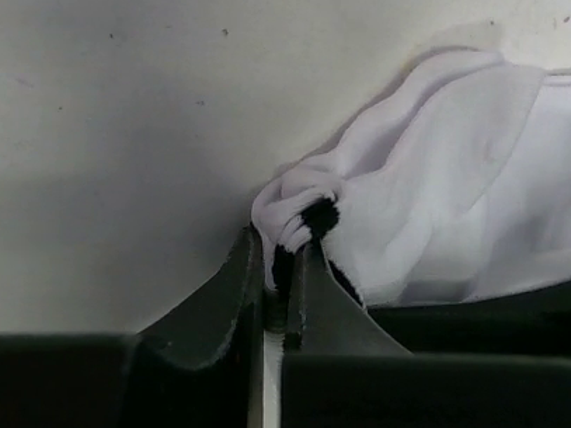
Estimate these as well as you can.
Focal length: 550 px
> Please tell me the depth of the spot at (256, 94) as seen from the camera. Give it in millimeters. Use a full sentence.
From the viewpoint of this photo, the spot at (256, 94) is 136 millimeters away.
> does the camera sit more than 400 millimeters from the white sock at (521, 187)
No.
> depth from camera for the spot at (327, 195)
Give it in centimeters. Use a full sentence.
From the lens, the spot at (327, 195) is about 14.7 centimeters away.
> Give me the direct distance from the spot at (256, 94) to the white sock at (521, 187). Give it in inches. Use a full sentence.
The real-world distance between the spot at (256, 94) and the white sock at (521, 187) is approximately 5.0 inches.
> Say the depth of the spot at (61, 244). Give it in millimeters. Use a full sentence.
The depth of the spot at (61, 244) is 129 millimeters.
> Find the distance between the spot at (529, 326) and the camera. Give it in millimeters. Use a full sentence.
From the viewpoint of this photo, the spot at (529, 326) is 180 millimeters away.
